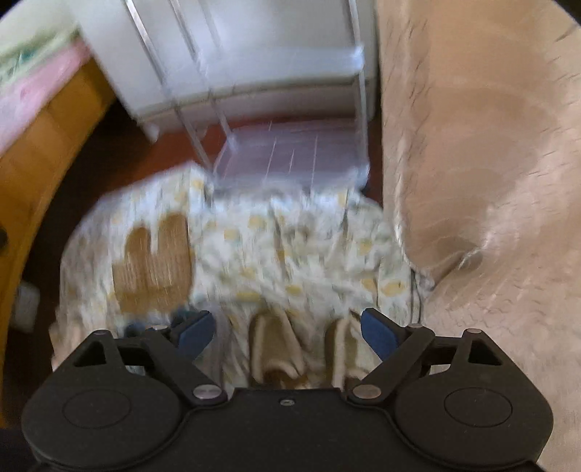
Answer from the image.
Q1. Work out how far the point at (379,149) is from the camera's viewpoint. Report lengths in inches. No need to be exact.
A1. About 24 in

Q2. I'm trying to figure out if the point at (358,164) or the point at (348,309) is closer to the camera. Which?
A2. The point at (348,309)

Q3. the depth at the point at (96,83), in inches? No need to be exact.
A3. About 24 in

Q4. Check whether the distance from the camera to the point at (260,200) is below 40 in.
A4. Yes

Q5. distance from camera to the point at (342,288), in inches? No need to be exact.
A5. About 18 in

